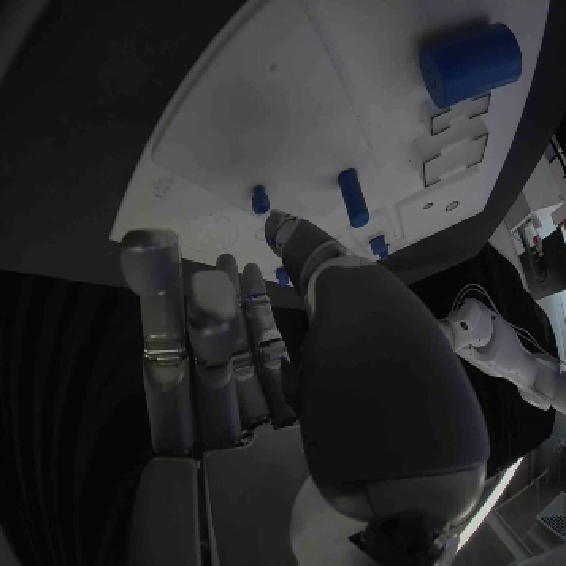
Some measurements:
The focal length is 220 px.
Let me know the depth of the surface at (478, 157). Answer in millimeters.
Around 134 millimeters
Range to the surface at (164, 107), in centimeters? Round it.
Around 10 centimeters
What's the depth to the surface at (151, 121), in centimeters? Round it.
Around 11 centimeters
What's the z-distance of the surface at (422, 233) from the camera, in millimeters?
Around 310 millimeters
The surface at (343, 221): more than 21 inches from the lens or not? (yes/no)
No
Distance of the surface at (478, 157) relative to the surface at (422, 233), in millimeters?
Around 187 millimeters
